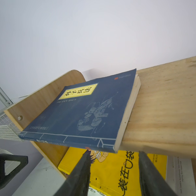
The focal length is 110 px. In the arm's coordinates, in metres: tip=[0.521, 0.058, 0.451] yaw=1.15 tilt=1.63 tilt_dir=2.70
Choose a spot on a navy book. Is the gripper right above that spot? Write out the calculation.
Navy book: at (85, 108)
Going straight down, the gripper lands at: (112, 160)
Offset right in the picture ≈ -0.036 m
Offset up in the picture ≈ 0.077 m
Picture right, in the arm's axes = (cos(yaw), sin(yaw)) = (cos(1.15), sin(1.15)) = (0.408, 0.913)
Picture up, in the arm's axes = (-sin(yaw), cos(yaw)) = (-0.913, 0.408)
Move = offset right × picture right + offset up × picture up = -0.036 × (0.408, 0.913) + 0.077 × (-0.913, 0.408) = (-0.085, -0.001) m
Target = tip + move = (0.521, 0.058) + (-0.085, -0.001) = (0.436, 0.057) m
Distance to move = √((-0.085)² + (-0.001)²) = 0.085 m
Lined up (within 0.02 m)? 0.085 ≥ 0.02, so no
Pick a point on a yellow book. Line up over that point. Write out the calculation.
Yellow book: at (119, 170)
Going straight down, the gripper lands at: (112, 160)
Offset right in the picture ≈ -0.020 m (as if seen from straight overhead; perspective puts the point's pixel right of the landing spot)
Offset up in the picture ≈ 0.058 m (as if seen from straight overhead; perspective puts the point's pixel below the landing spot)
Picture right, in the arm's axes = (cos(yaw), sin(yaw)) = (cos(1.15), sin(1.15)) = (0.408, 0.913)
Picture up, in the arm's axes = (-sin(yaw), cos(yaw)) = (-0.913, 0.408)
Move = offset right × picture right + offset up × picture up = -0.020 × (0.408, 0.913) + 0.058 × (-0.913, 0.408) = (-0.061, 0.005) m
Target = tip + move = (0.521, 0.058) + (-0.061, 0.005) = (0.460, 0.063) m
Distance to move = √((-0.061)² + 0.005²) = 0.061 m
Lined up before moving (within 0.02 m)? 0.061 ≥ 0.02, so no
